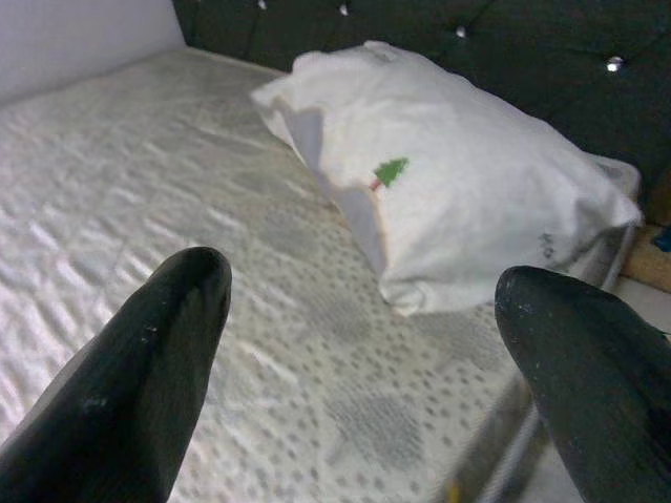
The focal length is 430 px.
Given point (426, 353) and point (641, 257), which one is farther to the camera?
point (641, 257)

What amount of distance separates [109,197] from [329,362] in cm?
51.8

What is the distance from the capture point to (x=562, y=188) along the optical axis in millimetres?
510

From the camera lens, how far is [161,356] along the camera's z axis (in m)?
0.066

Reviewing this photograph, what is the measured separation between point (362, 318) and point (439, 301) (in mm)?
94

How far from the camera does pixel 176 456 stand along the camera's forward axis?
0.254 feet

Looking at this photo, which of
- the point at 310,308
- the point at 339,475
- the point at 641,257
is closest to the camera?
the point at 339,475

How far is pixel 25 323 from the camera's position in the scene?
533 millimetres

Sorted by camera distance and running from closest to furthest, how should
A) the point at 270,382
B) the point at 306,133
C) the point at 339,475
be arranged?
the point at 339,475
the point at 270,382
the point at 306,133

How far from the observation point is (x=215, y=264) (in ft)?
0.315

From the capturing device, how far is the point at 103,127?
949 millimetres

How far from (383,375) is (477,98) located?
0.420 metres

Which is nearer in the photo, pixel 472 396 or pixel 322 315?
pixel 472 396

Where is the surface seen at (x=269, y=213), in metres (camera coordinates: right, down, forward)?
(-0.105, -0.060, 0.680)

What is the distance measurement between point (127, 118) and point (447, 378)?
0.915 meters

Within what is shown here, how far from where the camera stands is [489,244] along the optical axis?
49.4 cm

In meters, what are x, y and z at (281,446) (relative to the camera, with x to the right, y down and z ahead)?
(-0.051, 0.185, 0.401)

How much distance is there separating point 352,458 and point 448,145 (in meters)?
0.374

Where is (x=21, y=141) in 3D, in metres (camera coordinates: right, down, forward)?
(-0.678, -0.238, 0.919)

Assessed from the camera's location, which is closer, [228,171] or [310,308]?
[310,308]

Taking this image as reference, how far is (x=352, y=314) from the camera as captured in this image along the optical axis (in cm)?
51.7

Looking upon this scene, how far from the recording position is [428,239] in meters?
0.487

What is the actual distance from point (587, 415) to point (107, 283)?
0.619m
